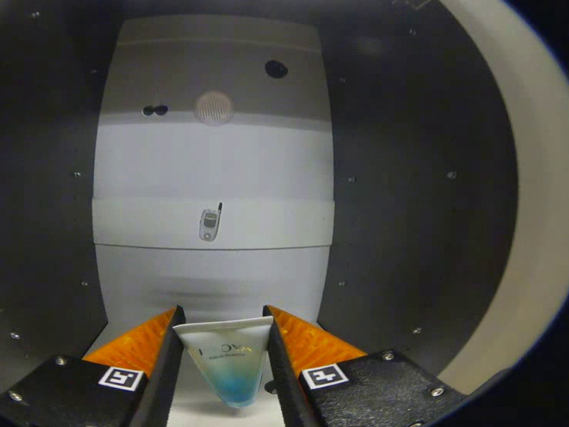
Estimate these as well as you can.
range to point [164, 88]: 0.223 meters
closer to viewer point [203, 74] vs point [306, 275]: point [203, 74]
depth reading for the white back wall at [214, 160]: 0.254 meters
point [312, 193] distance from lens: 0.293 meters
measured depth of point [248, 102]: 0.256 meters
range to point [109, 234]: 0.228 meters
